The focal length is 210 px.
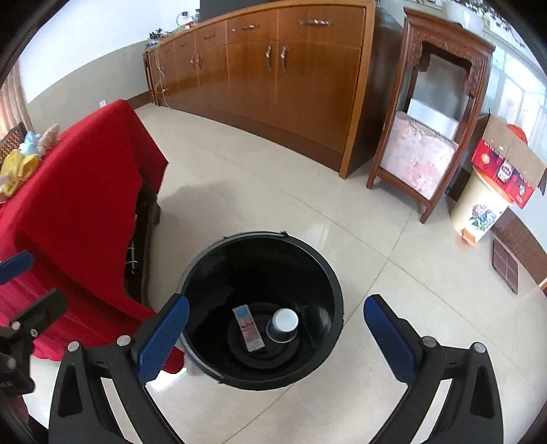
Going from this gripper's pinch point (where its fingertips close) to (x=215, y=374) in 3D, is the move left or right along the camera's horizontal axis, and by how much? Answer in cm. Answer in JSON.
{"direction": "left", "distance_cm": 7.4}

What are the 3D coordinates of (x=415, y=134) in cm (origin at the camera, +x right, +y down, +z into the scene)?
(49.2, -35.8, 55.6)

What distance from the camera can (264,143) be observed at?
1.039 m

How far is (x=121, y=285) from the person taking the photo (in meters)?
0.313

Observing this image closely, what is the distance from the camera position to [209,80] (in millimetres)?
1034

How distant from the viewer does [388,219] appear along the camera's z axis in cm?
71.6

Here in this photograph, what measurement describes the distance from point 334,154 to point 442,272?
0.645 m

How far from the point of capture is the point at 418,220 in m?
0.719

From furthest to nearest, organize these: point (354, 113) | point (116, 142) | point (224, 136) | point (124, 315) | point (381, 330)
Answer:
point (224, 136) > point (354, 113) > point (116, 142) > point (124, 315) > point (381, 330)

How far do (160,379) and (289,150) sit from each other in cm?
106.2

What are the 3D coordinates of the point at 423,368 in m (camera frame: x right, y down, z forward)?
(0.053, 0.048, 0.050)

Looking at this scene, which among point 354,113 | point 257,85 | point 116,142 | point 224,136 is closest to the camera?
point 116,142

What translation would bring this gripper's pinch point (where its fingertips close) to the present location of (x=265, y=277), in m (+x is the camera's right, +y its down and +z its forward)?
(-0.023, 0.051, 0.305)

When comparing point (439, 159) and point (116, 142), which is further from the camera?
point (439, 159)

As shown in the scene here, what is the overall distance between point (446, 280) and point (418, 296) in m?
0.165

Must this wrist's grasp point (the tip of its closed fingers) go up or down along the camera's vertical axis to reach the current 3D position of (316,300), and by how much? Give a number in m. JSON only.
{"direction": "down", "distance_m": 0.080}

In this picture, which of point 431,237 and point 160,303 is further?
point 431,237

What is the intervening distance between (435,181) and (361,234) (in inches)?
14.42

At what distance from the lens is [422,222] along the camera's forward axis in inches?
27.75

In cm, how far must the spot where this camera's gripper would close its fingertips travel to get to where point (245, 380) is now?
16.1

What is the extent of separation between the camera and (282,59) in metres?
0.654

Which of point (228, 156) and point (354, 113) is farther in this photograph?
point (228, 156)

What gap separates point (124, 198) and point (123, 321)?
0.913 feet

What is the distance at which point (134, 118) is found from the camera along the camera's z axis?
0.436 meters

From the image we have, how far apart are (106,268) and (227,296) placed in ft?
0.823

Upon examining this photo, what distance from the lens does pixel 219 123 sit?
49.59 inches

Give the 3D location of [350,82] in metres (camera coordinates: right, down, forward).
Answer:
(0.262, -0.540, 0.561)
